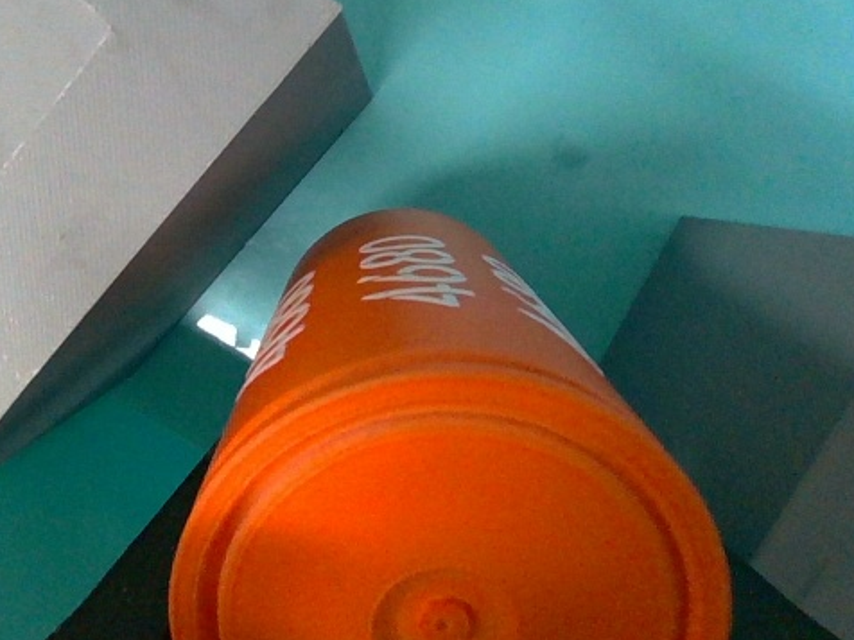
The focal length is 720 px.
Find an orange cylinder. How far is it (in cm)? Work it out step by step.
Pixel: (438, 518)
Endpoints: (214, 458), (668, 458)
Span in the image = 668 - 214 = 454 px
Real span ≈ 3.7 cm
Depth = focal length * real span / span in the image = 720 * 3.7 / 454 = 5.9 cm
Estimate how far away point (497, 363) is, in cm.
5.8
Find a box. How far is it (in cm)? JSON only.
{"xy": [47, 79], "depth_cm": 9.9}
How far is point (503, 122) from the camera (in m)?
0.159
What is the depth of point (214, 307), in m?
0.171
